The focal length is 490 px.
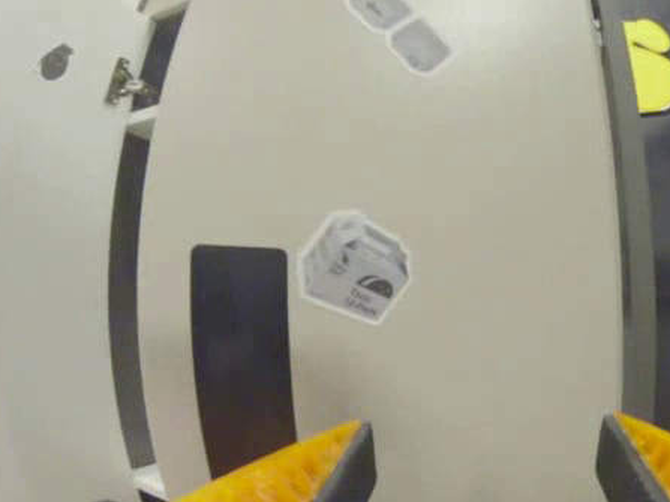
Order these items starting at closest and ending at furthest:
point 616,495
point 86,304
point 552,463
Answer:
point 616,495, point 552,463, point 86,304

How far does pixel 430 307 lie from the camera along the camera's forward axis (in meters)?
0.236

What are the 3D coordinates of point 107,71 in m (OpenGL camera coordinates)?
(-0.268, 0.214, -0.459)

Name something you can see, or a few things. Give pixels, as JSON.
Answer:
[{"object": "sticker", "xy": [354, 264]}]

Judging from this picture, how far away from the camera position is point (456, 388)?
0.233 meters

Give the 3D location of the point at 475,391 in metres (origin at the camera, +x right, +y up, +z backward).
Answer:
(0.069, -0.084, -0.232)

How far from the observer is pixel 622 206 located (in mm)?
243

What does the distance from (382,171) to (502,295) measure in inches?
3.77

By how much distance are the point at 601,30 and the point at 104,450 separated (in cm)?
64.0

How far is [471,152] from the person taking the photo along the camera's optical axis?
0.243 m

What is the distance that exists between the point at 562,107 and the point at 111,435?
0.557 meters

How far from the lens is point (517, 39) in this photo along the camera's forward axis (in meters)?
0.251

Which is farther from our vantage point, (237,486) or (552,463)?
(552,463)

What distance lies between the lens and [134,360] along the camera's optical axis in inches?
20.45

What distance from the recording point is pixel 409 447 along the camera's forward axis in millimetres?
230

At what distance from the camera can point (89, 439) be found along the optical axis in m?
0.436

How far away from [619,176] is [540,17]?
12.9 centimetres

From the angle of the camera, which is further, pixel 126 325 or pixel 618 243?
pixel 126 325
